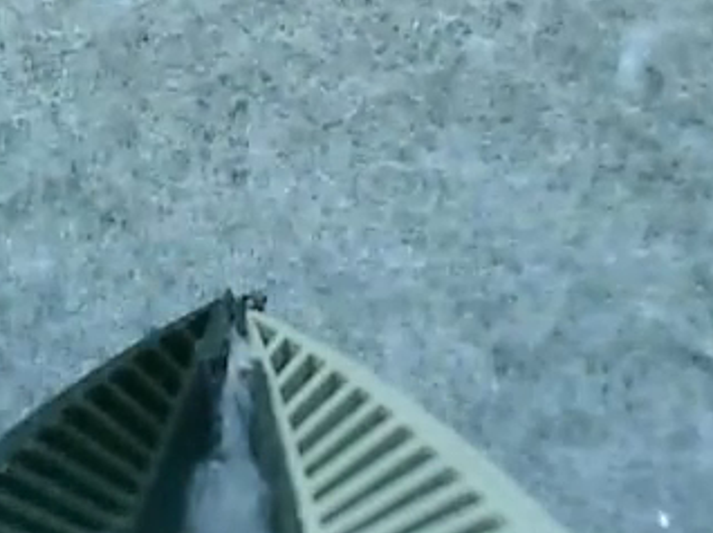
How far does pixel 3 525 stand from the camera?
9.0cm

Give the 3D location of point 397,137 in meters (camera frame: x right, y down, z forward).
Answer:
(0.006, -0.018, 0.138)

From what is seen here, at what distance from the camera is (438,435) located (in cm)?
10.6

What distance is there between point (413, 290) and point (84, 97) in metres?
0.055

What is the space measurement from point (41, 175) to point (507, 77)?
68 mm

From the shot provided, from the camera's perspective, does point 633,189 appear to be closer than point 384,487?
No

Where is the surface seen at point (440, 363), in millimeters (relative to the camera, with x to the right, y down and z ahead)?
(11, 13, 137)

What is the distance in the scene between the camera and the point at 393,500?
9.8cm

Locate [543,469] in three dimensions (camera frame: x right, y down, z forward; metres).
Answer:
(0.024, 0.026, 0.135)

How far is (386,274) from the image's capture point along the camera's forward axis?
0.138 m

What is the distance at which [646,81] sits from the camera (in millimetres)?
133

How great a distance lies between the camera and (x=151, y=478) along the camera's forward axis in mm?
100

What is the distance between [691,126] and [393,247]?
0.041 m

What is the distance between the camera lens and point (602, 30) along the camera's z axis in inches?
5.28

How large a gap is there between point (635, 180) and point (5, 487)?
0.085 meters

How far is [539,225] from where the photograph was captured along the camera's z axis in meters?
0.135

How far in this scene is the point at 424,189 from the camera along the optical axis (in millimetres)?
137

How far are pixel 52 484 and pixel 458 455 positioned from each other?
39mm

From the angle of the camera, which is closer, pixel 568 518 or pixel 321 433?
pixel 321 433

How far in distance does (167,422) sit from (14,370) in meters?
0.046
